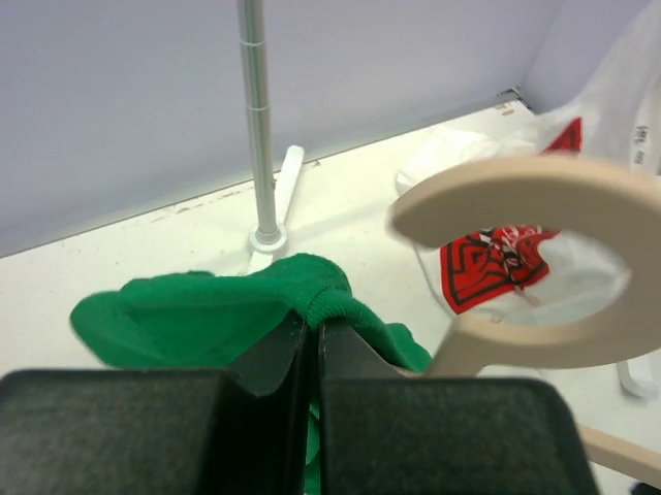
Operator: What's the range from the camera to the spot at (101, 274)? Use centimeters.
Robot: 56.8 cm
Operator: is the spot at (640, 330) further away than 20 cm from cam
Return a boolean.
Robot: false
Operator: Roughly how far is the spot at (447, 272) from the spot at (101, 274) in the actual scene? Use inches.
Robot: 19.4 in
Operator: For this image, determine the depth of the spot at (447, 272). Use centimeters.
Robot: 57.8 cm
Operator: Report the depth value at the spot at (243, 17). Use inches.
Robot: 12.3 in
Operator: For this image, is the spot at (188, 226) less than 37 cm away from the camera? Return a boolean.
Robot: false
